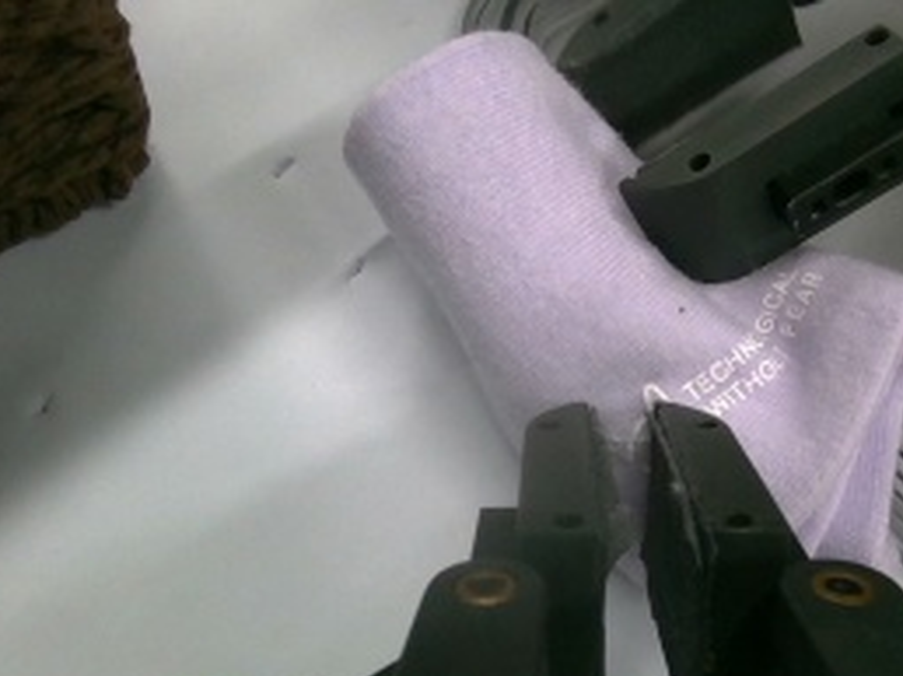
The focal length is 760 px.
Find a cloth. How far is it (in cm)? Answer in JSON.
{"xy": [491, 162], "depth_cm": 10.5}
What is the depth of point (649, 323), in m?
0.101
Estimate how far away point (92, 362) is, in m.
0.109
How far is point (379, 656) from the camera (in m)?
0.107
